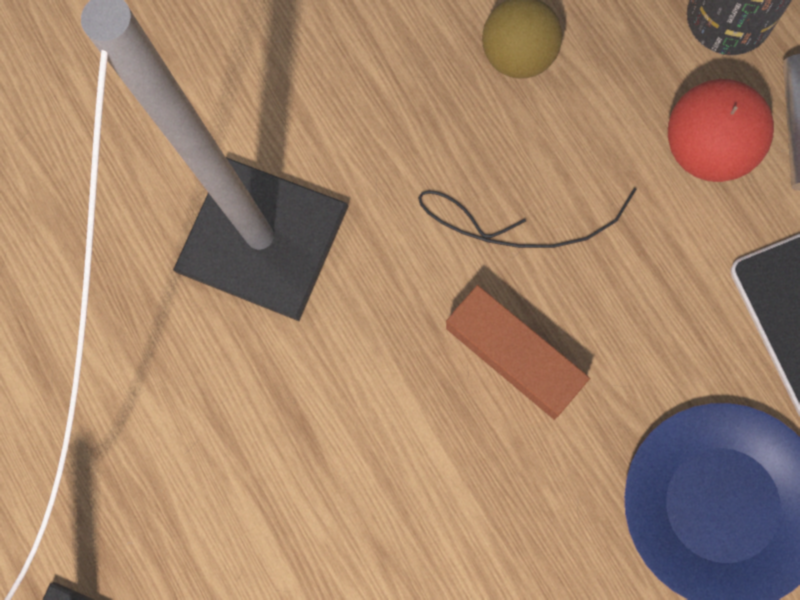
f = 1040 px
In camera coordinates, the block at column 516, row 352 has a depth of 31.7in.
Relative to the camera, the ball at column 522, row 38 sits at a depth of 32.9in.
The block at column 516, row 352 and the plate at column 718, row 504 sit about 7.8in from each other.
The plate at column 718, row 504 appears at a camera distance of 31.9in.
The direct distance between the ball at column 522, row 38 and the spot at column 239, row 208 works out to 10.7in.
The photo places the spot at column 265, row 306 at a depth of 33.6in.
